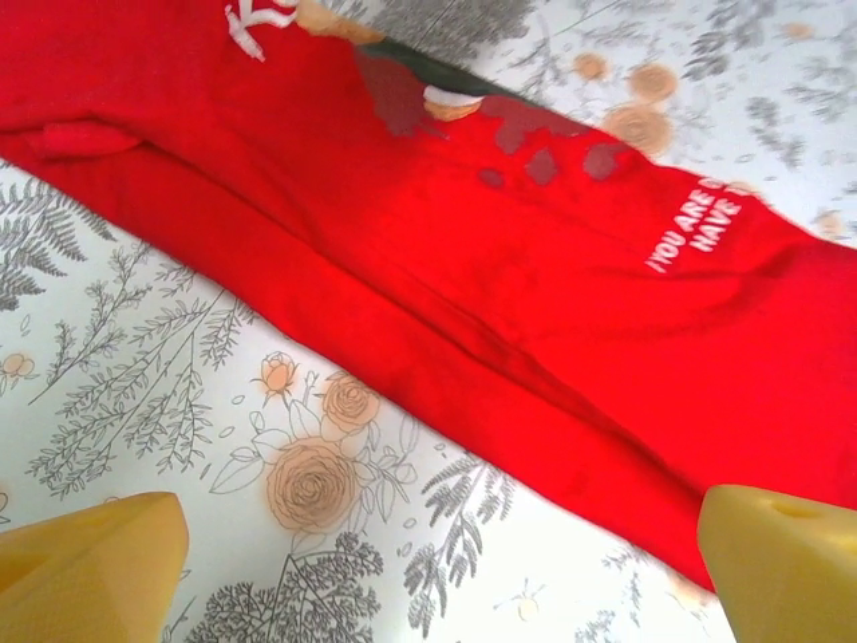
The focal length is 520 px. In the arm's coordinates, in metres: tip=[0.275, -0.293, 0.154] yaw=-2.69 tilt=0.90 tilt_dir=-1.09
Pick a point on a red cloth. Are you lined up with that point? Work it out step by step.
Red cloth: at (638, 298)
Spot straight below the gripper: (455, 547)
Offset right in the image ≈ 0.090 m
Offset up in the image ≈ 0.107 m
Image right, in the arm's axes = (cos(yaw), sin(yaw)) = (cos(-2.69), sin(-2.69)) = (-0.900, -0.436)
Image up, in the arm's axes = (-sin(yaw), cos(yaw)) = (0.436, -0.900)
Move = offset right × image right + offset up × image up = 0.090 × (-0.900, -0.436) + 0.107 × (0.436, -0.900) = (-0.034, -0.136) m
Goal = tip + move = (0.275, -0.293) + (-0.034, -0.136) = (0.241, -0.429) m
Distance to move = √((-0.034)² + (-0.136)²) = 0.140 m
Lined up (within 0.02 m)? 0.140 ≥ 0.02, so no
